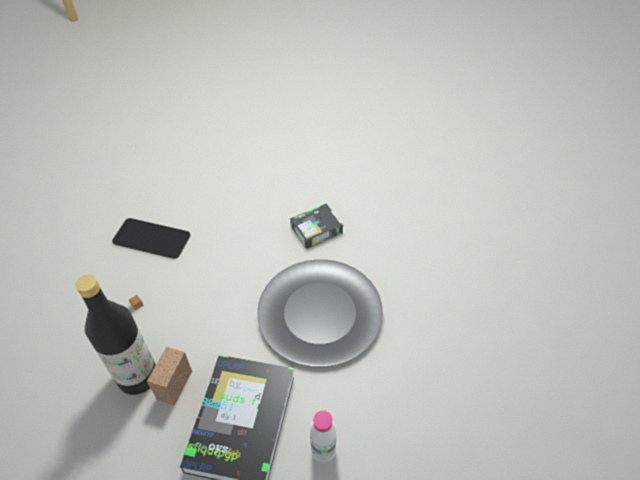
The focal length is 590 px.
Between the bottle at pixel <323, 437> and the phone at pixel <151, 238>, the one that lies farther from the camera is the phone.
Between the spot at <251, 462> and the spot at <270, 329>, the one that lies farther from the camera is the spot at <270, 329>.
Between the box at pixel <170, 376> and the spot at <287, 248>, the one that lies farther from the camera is the spot at <287, 248>.
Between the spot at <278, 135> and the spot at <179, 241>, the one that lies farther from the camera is the spot at <278, 135>.
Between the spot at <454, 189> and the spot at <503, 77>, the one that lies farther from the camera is the spot at <503, 77>.
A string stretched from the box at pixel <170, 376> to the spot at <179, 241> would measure 0.4 m.
